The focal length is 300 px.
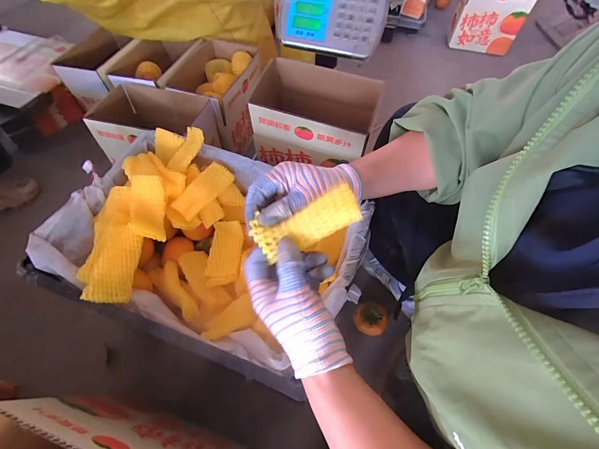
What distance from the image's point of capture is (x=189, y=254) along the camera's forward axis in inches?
21.73

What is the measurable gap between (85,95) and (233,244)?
76.6 cm

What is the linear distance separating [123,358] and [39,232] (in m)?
0.330

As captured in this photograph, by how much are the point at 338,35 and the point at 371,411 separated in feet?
2.451

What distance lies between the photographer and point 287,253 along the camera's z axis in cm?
28.0

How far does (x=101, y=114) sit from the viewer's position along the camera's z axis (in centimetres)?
84.0

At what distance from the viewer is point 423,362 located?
0.244 metres

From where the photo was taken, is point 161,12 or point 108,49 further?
point 108,49

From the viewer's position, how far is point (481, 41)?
140.5 centimetres

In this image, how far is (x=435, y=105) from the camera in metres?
0.380

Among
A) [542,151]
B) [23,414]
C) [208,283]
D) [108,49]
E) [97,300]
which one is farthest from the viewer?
[108,49]

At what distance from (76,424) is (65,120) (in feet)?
3.594

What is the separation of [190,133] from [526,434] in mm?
618

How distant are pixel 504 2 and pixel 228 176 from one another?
1518 mm

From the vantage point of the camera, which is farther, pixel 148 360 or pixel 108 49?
pixel 108 49

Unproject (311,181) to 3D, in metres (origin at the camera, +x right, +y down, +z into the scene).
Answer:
(0.013, -0.047, 0.323)

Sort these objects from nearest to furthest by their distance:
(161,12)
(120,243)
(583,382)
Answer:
(583,382)
(120,243)
(161,12)

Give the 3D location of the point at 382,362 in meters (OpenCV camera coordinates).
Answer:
(0.192, 0.317, 0.680)

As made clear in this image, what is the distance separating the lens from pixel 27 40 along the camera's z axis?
43.01 inches

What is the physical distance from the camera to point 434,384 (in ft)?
0.741

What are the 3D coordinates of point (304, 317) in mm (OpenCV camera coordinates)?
(4, 81, 258)

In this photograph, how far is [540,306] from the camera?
0.176 metres
